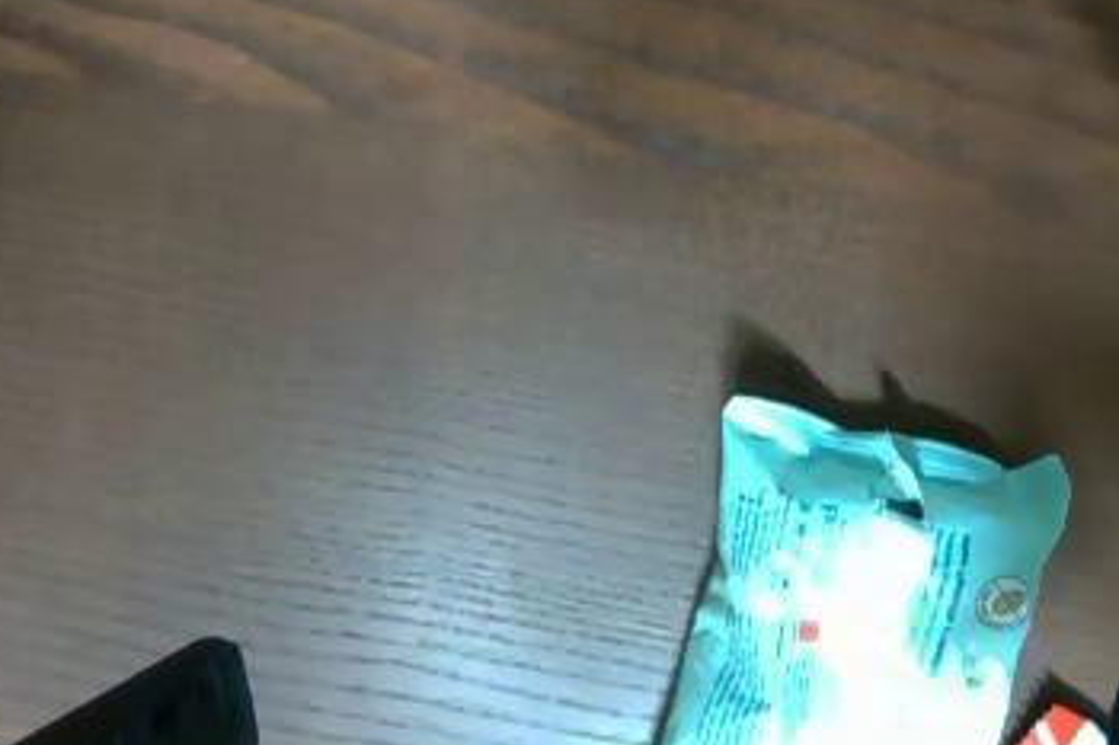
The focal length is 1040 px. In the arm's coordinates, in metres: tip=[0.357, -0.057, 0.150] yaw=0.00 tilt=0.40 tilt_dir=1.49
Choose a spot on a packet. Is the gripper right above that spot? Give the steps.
Packet: pixel (861, 637)
Where the gripper would land: (649, 435)
Error right in the image ≈ 0.048 m
Error up in the image ≈ -0.042 m
Image right, in the arm's axes = (cos(yaw), sin(yaw)) = (cos(0.00), sin(0.00)) = (1.000, 0.000)
Image up, in the arm's axes = (-sin(yaw), cos(yaw)) = (0.000, 1.000)
Move = error right · image right + error up · image up = 0.048 · (1.000, 0.000) + (-0.042) · (0.000, 1.000) = (0.048, -0.042) m
Target = tip + move = (0.357, -0.057) + (0.048, -0.042) = (0.405, -0.099) m
Distance to move = √(0.048² + (-0.042)²) = 0.064 m
Lined up (within 0.02 m)? 0.064 ≥ 0.02, so no
